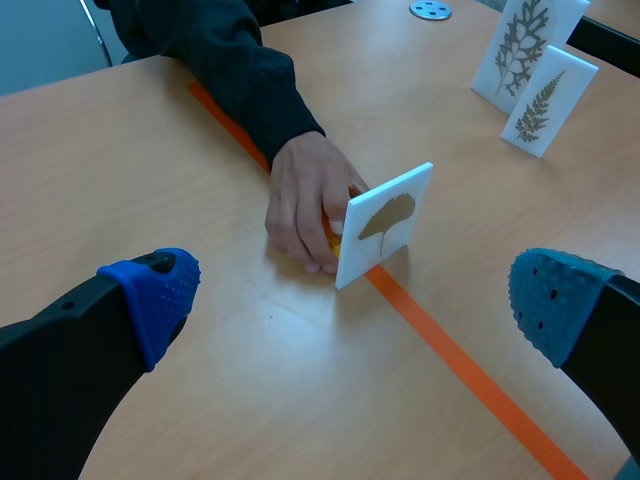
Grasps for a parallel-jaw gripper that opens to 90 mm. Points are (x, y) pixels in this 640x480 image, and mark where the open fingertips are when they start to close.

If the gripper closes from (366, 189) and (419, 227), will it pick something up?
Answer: Yes

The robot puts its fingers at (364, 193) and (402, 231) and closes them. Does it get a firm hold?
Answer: Yes

